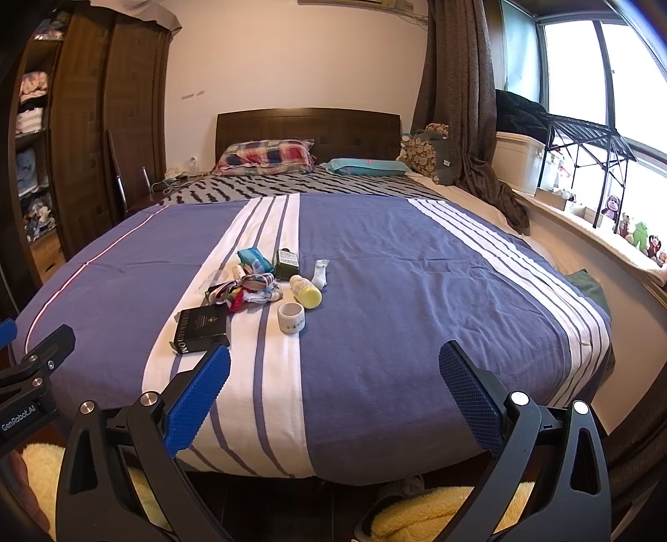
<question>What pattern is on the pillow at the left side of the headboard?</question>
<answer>It has a plaid pattern of crossing coloured bands.</answer>
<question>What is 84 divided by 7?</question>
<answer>12</answer>
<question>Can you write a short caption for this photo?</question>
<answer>Two black grippers reach toward a small pile of items on a bed in a bright bedroom.</answer>
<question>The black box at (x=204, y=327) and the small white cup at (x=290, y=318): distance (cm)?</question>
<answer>11.1 centimetres.</answer>
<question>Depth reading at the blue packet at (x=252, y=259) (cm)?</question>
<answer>44.8 centimetres.</answer>
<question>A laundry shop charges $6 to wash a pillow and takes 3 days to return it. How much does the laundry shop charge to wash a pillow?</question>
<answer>$6</answer>
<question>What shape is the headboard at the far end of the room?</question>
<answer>It is a wide rectangle.</answer>
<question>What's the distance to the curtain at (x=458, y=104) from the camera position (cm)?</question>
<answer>121.9 centimetres.</answer>
